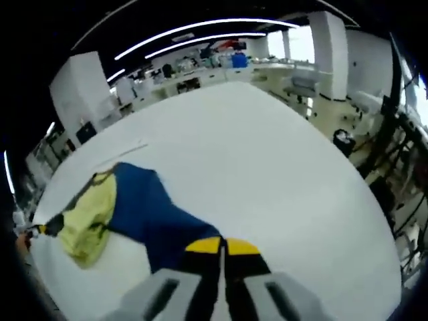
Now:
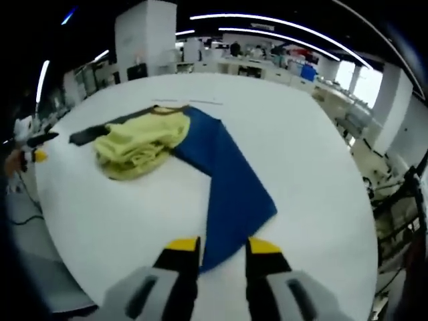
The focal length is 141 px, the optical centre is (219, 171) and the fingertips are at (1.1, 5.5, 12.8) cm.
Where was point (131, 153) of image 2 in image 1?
[80, 244]
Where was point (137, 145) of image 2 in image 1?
[80, 235]
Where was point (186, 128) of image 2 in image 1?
[114, 195]
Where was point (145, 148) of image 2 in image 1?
[87, 236]
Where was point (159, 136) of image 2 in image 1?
[92, 219]
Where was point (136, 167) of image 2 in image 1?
[89, 255]
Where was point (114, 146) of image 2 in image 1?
[69, 240]
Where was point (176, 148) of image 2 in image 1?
[110, 224]
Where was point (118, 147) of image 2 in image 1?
[71, 240]
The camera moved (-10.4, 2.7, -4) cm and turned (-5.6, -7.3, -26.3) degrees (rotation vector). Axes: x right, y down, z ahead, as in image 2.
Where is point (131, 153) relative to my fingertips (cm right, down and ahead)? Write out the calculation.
Match in image 1: (80, 244)
Lens distortion: too large to triangulate
Depth ≈ 20.3 cm
Right of the camera ≈ -14.9 cm
Down from the camera ≈ -3.1 cm
From the fingertips = (right, down, depth) - fingertips = (-14.9, -3.1, 20.3) - (1.1, 5.5, 12.8) = (-16.0, -8.6, 7.5) cm
Between the fingers? no
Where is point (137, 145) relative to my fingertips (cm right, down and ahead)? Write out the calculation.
Match in image 1: (80, 235)
Lens distortion: too large to triangulate
Depth ≈ 20.7 cm
Right of the camera ≈ -14.0 cm
Down from the camera ≈ -4.4 cm
From the fingertips = (right, down, depth) - fingertips = (-14.0, -4.4, 20.7) - (1.1, 5.5, 12.8) = (-15.1, -9.9, 7.9) cm
Between the fingers? no
